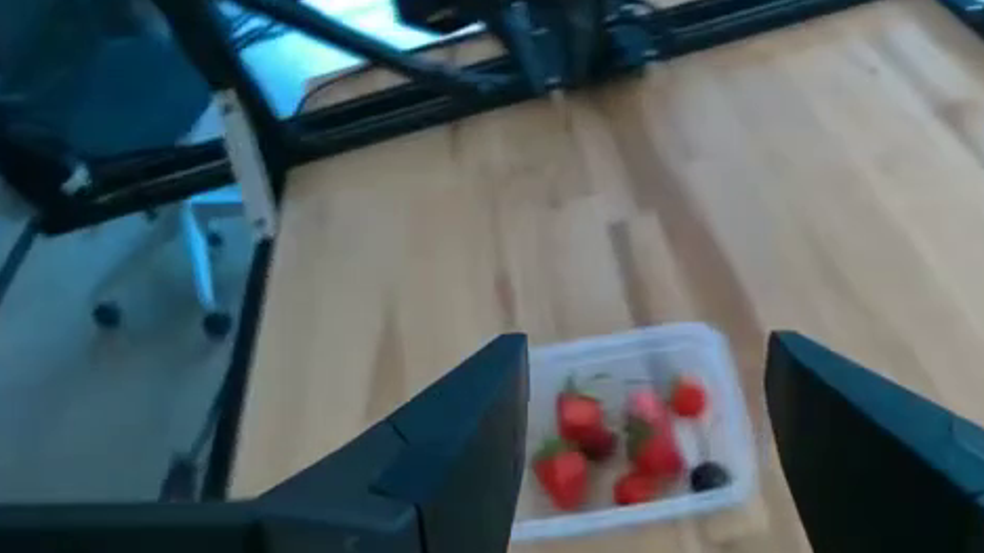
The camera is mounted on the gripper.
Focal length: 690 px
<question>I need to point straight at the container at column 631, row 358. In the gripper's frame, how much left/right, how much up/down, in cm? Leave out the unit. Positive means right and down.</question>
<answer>2.1, 18.4</answer>
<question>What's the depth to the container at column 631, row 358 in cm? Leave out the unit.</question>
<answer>47.4</answer>
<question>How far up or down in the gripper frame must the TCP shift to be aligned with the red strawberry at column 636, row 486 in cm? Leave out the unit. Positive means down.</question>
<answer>24.1</answer>
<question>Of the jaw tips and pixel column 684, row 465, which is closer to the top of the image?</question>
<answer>the jaw tips</answer>
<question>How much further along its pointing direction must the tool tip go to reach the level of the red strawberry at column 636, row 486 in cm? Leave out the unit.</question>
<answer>25.7</answer>
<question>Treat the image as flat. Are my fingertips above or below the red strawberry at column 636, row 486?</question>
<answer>above</answer>
